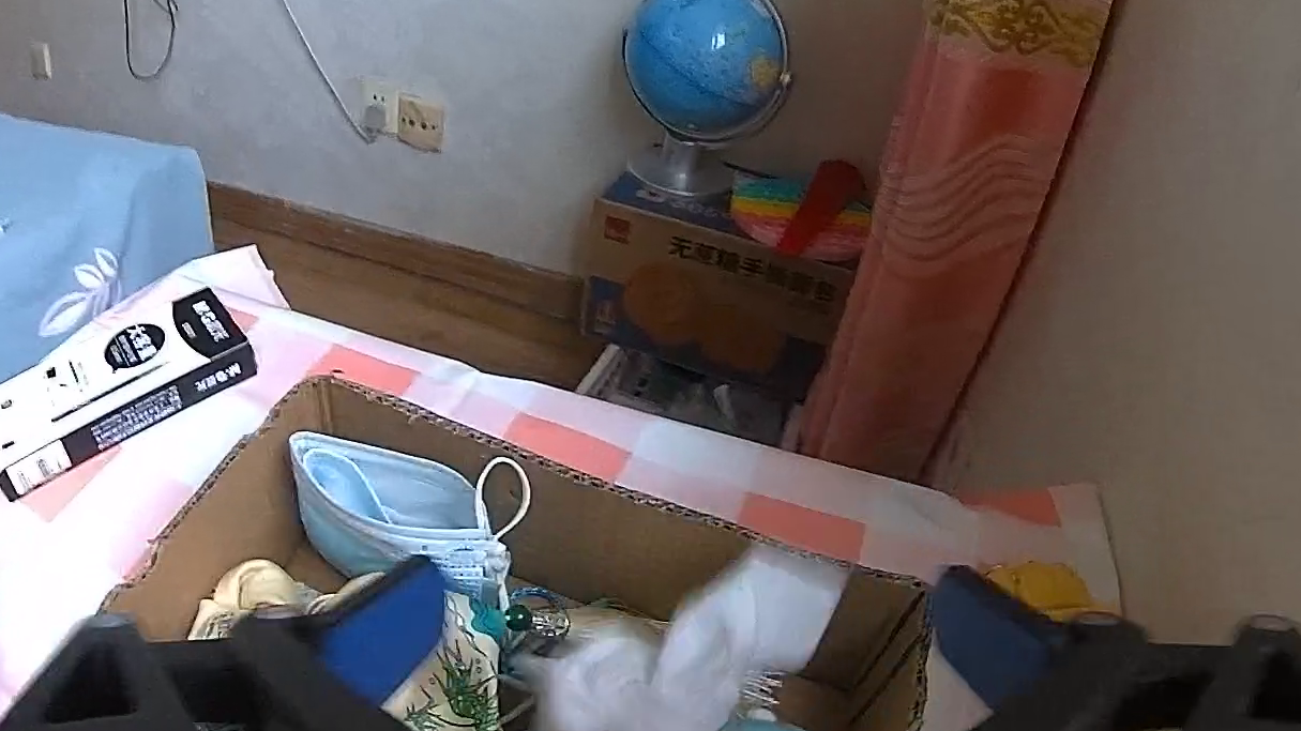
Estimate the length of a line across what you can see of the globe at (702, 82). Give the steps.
Real size: about 19.0 cm
Opposite edges: (632, 87), (789, 76)
Apparent size = sqrt((789 - 632)^2 + (87 - 76)^2) = 157 px
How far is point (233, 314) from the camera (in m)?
0.392
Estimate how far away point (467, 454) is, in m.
0.261
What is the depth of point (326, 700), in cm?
6.5
